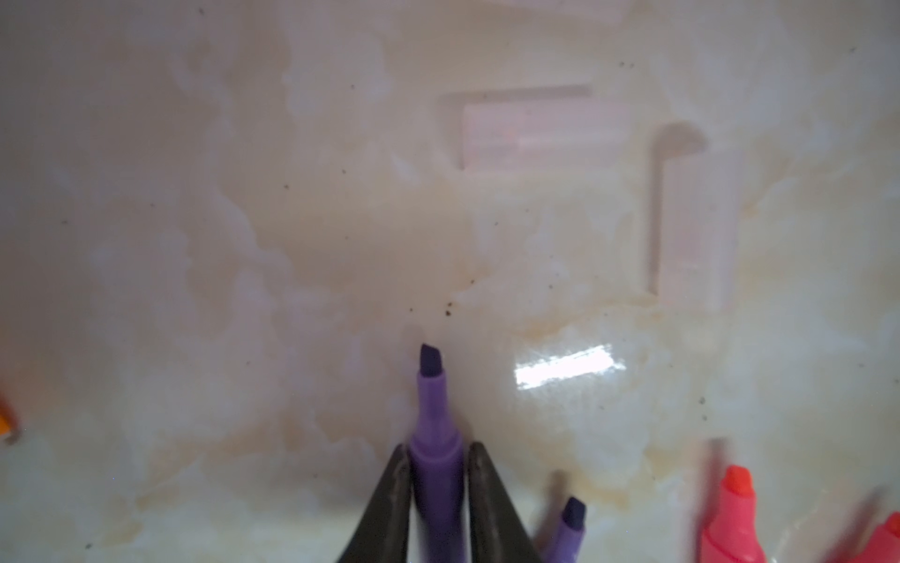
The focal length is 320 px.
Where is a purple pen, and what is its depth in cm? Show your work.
Location: (436, 444)
Opposite edges: (410, 454), (463, 452)
Size in the image = √((463 - 410)² + (454 - 452)²) = 53 px
True size ≈ 1.4 cm
Depth = focal length × true size / size in the image = 320 × 1.4 / 53 = 8.5 cm
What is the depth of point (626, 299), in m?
0.089
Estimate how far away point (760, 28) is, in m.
0.077
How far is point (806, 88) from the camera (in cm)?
8.0
